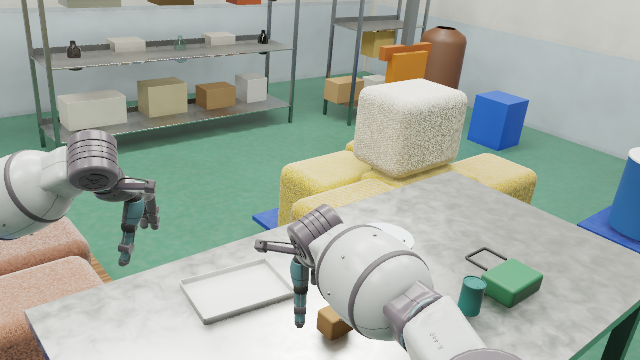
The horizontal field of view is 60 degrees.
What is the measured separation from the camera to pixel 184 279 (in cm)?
148.0

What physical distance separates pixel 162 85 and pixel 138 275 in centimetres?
333.3

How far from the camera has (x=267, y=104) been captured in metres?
5.233

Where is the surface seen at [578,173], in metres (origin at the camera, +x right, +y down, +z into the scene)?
(2.239, -0.056, 4.774)

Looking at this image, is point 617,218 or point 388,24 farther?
point 388,24

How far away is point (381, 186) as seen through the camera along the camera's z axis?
2.625 m

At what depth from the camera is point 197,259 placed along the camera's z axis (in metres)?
1.608

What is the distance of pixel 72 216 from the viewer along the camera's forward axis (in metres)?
3.420

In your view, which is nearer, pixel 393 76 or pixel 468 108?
pixel 393 76

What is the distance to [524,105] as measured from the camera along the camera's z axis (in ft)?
16.761

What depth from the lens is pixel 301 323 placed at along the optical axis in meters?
1.077

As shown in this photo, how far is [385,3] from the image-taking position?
7.028 metres

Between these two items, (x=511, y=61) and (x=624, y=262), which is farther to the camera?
(x=511, y=61)

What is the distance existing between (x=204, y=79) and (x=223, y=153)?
1.779 meters

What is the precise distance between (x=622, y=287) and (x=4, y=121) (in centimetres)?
485.8

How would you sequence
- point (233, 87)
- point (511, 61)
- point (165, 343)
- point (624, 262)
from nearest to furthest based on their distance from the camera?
point (165, 343) → point (624, 262) → point (233, 87) → point (511, 61)

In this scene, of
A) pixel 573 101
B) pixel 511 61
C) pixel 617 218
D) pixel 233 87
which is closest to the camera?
pixel 617 218

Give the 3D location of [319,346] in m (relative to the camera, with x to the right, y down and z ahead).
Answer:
(-0.001, 0.398, 1.319)

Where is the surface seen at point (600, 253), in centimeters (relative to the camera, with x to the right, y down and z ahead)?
(93.4, 24.5, 183.5)

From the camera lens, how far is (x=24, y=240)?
92.64 inches

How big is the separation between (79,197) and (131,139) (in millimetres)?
1088

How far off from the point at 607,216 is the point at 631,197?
1.233ft

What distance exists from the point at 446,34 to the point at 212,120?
2360 millimetres
